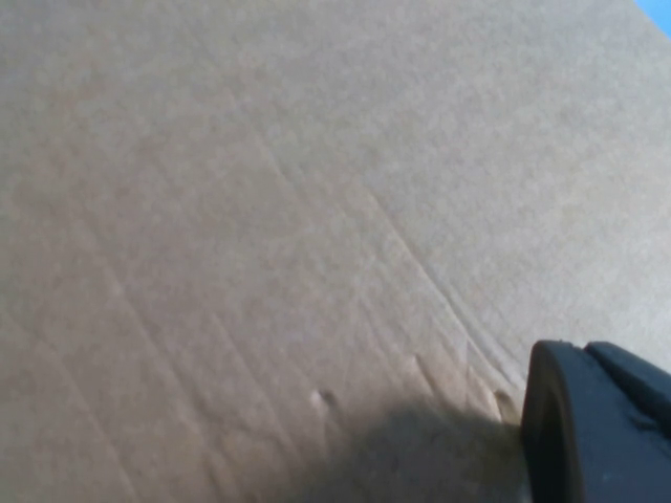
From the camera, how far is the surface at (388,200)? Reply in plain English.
Looks like 0.134 m.

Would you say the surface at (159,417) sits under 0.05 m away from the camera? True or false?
False.

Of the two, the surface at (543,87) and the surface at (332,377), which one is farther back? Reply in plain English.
The surface at (543,87) is more distant.

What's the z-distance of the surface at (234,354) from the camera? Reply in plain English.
Roughly 0.101 m.

